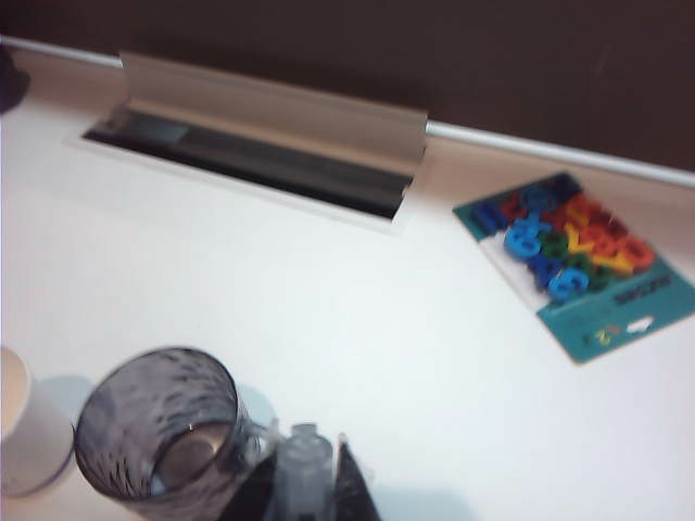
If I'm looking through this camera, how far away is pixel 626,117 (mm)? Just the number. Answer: 442
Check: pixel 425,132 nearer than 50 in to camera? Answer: Yes.
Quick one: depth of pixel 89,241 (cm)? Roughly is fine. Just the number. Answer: 45
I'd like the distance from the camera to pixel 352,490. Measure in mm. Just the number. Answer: 81
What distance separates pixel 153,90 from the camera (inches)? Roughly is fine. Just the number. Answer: 23
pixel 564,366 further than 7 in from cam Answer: Yes.
